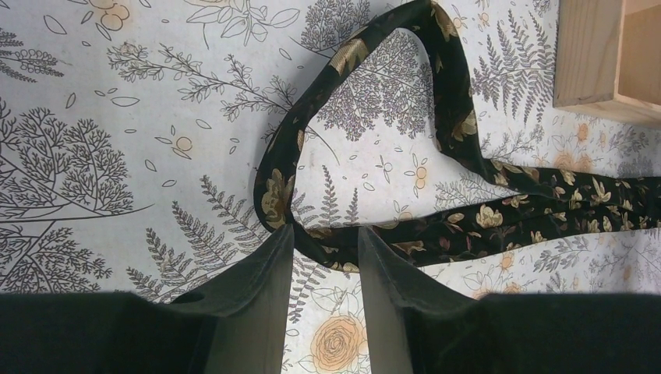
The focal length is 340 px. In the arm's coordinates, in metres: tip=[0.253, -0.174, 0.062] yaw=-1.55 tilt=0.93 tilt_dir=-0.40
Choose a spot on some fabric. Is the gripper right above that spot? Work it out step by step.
Fabric: pixel (171, 226)
Where the gripper would land: (286, 219)
Error right in the image ≈ -0.060 m
Error up in the image ≈ -0.001 m
Image right, in the arm's axes = (cos(yaw), sin(yaw)) = (cos(-1.55), sin(-1.55)) = (0.021, -1.000)
Image up, in the arm's axes = (-sin(yaw), cos(yaw)) = (1.000, 0.021)
Move = error right × image right + error up × image up = -0.060 × (0.021, -1.000) + (-0.001) × (1.000, 0.021) = (-0.002, 0.060) m
Goal = tip + move = (0.253, -0.174) + (-0.002, 0.060) = (0.251, -0.114) m
Length of the move = √((-0.002)² + 0.060²) = 0.060 m
Lined up (within 0.02 m)? 0.060 ≥ 0.02, so no
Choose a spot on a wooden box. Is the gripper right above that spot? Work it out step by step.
Wooden box: pixel (606, 87)
Where the gripper would land: (286, 219)
Error right in the image ≈ 0.278 m
Error up in the image ≈ 0.101 m
Image right, in the arm's axes = (cos(yaw), sin(yaw)) = (cos(-1.55), sin(-1.55)) = (0.021, -1.000)
Image up, in the arm's axes = (-sin(yaw), cos(yaw)) = (1.000, 0.021)
Move = error right × image right + error up × image up = 0.278 × (0.021, -1.000) + 0.101 × (1.000, 0.021) = (0.107, -0.276) m
Goal = tip + move = (0.253, -0.174) + (0.107, -0.276) = (0.360, -0.450) m
Length of the move = √(0.107² + (-0.276)²) = 0.296 m
Lined up (within 0.02 m)? 0.296 ≥ 0.02, so no
